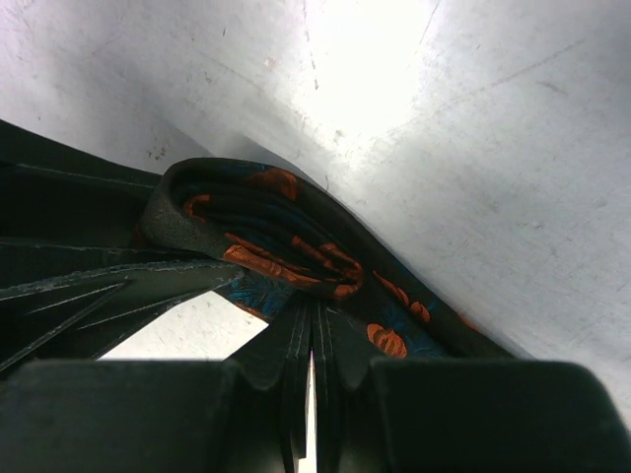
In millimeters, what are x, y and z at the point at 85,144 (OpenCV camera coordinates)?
(-104, -42, 176)

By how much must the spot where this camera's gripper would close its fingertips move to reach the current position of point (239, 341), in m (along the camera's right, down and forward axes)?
(-0.038, 0.039, 0.062)

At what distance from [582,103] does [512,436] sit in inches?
3.77

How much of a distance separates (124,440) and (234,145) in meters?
0.13

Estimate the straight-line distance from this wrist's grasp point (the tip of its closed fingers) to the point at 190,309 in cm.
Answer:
9.5

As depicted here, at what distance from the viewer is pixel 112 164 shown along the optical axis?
0.407 ft

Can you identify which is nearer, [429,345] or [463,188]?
[463,188]

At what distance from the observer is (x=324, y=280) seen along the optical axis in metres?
0.14

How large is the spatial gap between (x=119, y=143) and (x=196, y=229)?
3.11 inches

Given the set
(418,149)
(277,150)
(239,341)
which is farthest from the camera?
(239,341)

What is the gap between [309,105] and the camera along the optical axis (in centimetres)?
12.3

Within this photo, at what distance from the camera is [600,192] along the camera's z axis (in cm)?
10.2

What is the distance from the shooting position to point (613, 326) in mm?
121

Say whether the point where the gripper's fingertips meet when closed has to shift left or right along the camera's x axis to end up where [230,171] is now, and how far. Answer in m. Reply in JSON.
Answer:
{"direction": "left", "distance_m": 0.026}

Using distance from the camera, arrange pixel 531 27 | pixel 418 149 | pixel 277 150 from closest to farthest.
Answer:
pixel 531 27, pixel 418 149, pixel 277 150

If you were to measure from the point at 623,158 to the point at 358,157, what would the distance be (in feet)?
0.23

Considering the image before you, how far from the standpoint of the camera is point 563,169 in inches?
4.06

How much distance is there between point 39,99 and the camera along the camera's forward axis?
6.78 inches

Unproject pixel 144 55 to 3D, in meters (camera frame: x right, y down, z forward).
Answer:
(-0.060, -0.064, 0.138)

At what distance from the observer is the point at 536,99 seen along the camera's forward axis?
3.82 inches

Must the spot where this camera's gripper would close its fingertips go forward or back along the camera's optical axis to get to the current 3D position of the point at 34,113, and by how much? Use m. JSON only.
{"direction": "forward", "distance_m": 0.030}

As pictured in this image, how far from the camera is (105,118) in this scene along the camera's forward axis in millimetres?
162

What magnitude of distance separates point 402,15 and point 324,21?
0.02 m

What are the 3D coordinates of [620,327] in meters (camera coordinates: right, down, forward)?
(0.096, 0.029, 0.120)

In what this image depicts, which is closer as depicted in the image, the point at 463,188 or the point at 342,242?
the point at 463,188

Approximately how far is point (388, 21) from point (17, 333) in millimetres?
135

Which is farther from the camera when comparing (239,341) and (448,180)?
(239,341)
